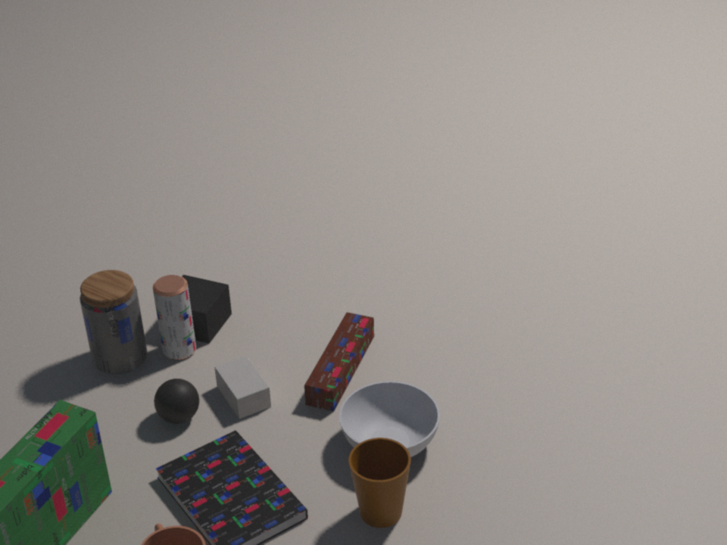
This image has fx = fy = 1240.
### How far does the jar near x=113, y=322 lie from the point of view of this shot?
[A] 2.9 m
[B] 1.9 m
[B] 1.9 m

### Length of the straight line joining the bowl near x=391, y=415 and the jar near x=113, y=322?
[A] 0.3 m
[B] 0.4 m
[B] 0.4 m

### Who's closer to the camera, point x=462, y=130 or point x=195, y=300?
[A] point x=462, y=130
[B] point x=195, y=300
[B] point x=195, y=300

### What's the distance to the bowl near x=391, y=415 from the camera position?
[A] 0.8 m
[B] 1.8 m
[B] 1.8 m

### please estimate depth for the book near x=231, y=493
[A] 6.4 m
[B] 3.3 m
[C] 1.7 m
[C] 1.7 m

